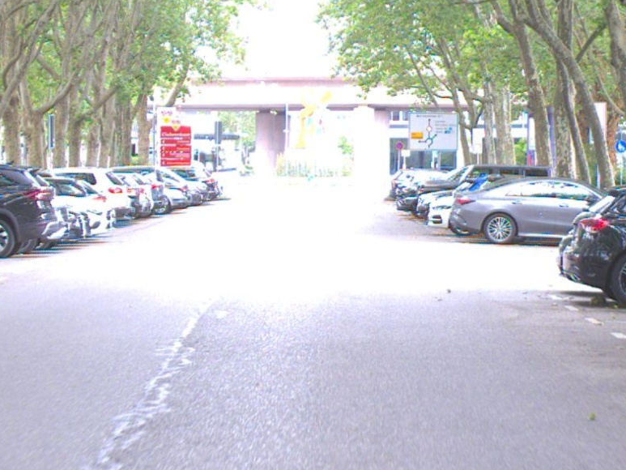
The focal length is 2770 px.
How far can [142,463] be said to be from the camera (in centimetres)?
1402

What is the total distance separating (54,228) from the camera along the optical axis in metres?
47.6

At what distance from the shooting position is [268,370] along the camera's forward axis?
20832 mm

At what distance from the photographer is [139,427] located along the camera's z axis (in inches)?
630

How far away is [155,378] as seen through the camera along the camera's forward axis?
19945 mm
